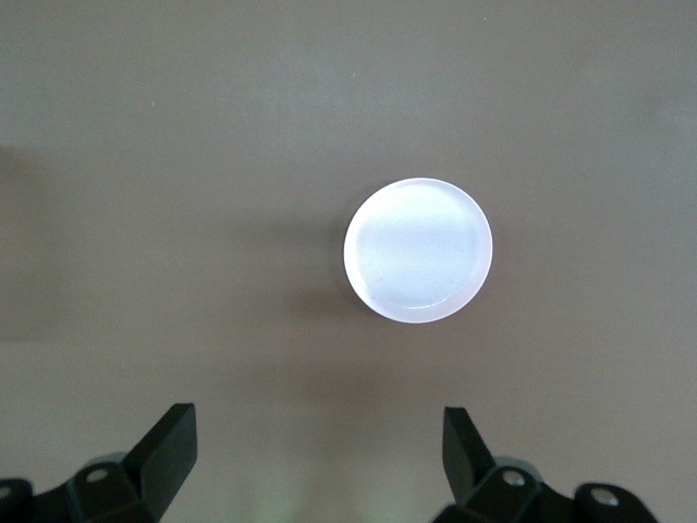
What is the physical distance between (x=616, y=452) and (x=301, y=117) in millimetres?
653

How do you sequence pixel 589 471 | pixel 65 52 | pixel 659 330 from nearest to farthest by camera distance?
pixel 65 52 < pixel 659 330 < pixel 589 471

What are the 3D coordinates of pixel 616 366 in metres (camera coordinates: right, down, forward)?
(0.372, 0.145, 0.585)

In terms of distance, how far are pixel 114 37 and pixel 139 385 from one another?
1.463 feet

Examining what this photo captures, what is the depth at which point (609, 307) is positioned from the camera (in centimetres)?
56.4

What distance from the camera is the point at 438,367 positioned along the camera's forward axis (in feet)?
1.915

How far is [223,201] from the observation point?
528 mm

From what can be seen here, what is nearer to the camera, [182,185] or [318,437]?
[182,185]

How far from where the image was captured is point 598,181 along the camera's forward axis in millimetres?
523

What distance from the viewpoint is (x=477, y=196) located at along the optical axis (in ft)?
1.731

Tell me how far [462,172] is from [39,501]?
0.499m

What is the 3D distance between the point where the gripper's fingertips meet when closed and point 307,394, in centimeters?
45.1

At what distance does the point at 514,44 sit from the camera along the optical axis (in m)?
0.486

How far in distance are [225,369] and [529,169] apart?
479 mm

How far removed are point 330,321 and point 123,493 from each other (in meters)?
0.467

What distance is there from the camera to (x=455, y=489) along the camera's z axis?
13.0 cm

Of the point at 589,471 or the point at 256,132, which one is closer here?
the point at 256,132

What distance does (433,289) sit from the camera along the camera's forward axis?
0.552 meters

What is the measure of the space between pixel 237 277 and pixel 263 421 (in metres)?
0.216

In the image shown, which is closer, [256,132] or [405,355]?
[256,132]

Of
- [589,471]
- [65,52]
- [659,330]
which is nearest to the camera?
[65,52]

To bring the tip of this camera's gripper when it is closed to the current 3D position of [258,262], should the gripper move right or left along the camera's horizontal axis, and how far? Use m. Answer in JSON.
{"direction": "left", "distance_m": 0.109}

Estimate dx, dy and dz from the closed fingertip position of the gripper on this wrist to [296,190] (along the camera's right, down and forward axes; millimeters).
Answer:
(-57, -151, 361)

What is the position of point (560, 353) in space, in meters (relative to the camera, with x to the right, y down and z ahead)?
(0.289, 0.125, 0.579)

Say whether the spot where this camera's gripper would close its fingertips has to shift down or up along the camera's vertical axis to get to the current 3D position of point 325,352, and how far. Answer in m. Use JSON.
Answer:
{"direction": "down", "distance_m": 0.062}

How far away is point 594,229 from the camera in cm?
53.8

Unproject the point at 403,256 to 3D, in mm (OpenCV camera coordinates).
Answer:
(67, -9, 543)
